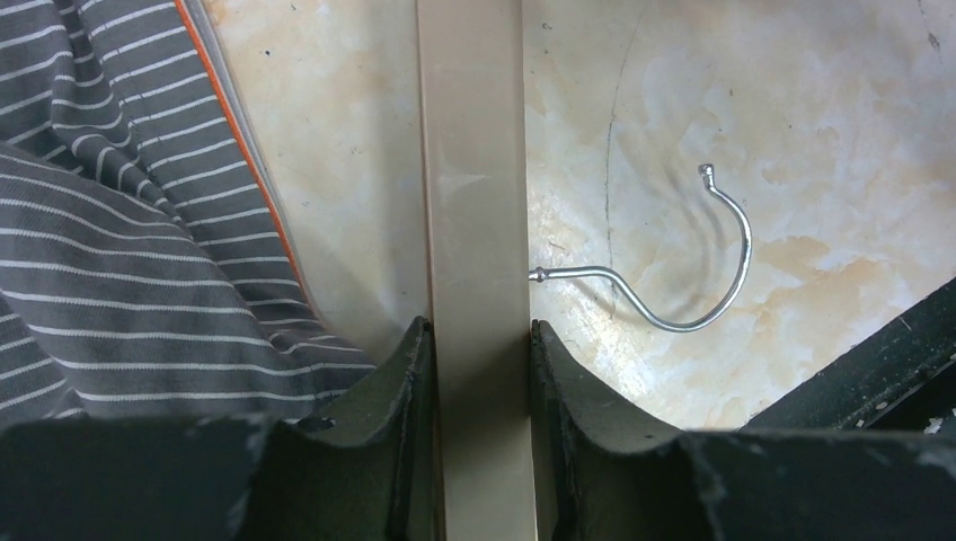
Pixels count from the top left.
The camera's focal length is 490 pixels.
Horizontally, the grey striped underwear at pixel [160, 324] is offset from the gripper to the left.
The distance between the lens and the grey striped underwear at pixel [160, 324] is 129mm.
